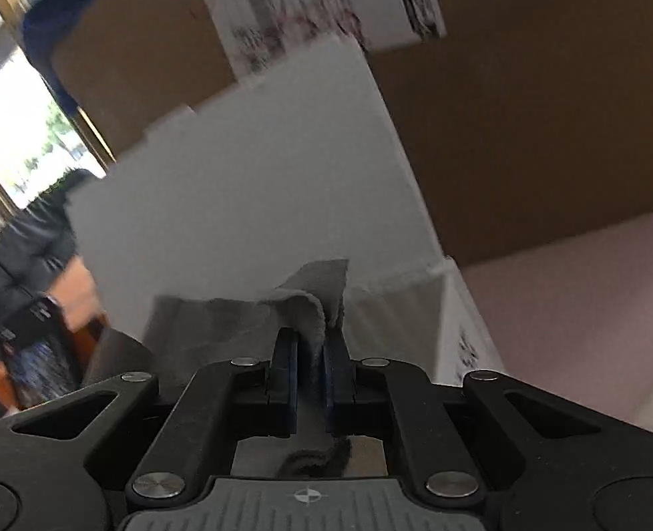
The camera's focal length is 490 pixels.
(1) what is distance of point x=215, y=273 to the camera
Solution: 9.7 inches
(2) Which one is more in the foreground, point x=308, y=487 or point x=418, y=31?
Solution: point x=308, y=487
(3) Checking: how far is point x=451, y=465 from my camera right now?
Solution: 2.5 inches
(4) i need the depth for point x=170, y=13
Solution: 10.8 inches
